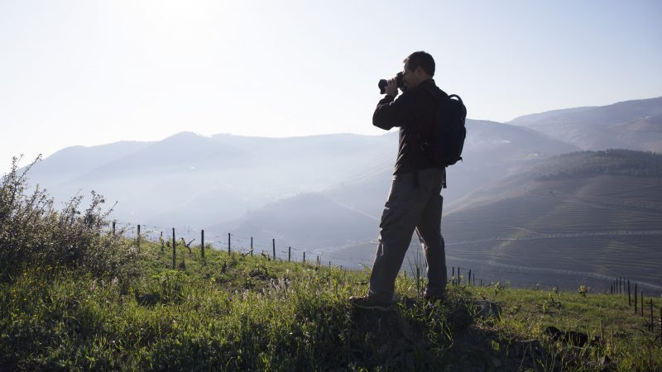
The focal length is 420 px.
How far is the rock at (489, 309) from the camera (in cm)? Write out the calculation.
Edges: (474, 303), (500, 310)
Physical size ≈ 29.2 cm
Size in pixels = √((500 - 474)² + (310 - 303)²) = 27 px
Depth = focal length · physical size / size in pixels = 420 · 29.2 / 27 = 454.2 cm
